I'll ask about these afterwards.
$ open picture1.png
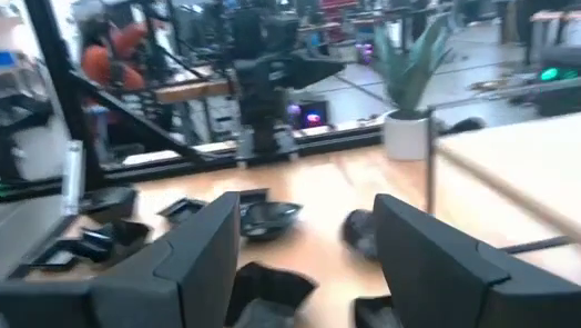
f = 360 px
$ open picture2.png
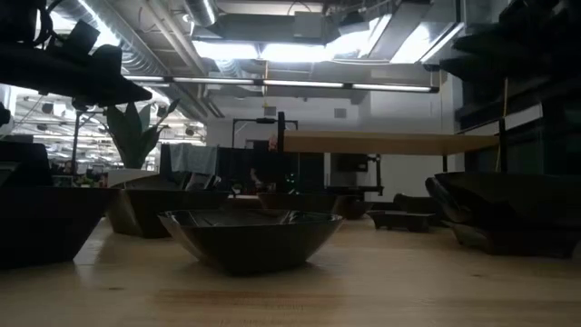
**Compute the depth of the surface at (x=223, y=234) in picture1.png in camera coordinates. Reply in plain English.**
The depth of the surface at (x=223, y=234) in picture1.png is 8.2 centimetres.

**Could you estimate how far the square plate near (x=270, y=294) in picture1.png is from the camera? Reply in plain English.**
The estimated depth of the square plate near (x=270, y=294) in picture1.png from the camera is 37.4 centimetres.

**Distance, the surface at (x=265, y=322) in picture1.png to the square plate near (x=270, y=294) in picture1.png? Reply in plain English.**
The square plate near (x=270, y=294) in picture1.png lies at a distance from the surface at (x=265, y=322) in picture1.png of about 3.8 centimetres.

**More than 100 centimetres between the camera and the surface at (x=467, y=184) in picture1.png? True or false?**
False.

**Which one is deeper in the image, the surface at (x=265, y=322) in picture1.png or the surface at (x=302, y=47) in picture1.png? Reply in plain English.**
Given the surface at (x=302, y=47) in picture1.png and the surface at (x=265, y=322) in picture1.png, the farther one from the lens is the surface at (x=302, y=47) in picture1.png.

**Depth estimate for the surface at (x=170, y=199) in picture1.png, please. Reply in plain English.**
The camera depth at the surface at (x=170, y=199) in picture1.png is 59.6 centimetres.

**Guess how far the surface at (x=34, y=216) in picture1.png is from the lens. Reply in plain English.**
As far as I can tell, the surface at (x=34, y=216) in picture1.png is 58.5 centimetres from the camera.

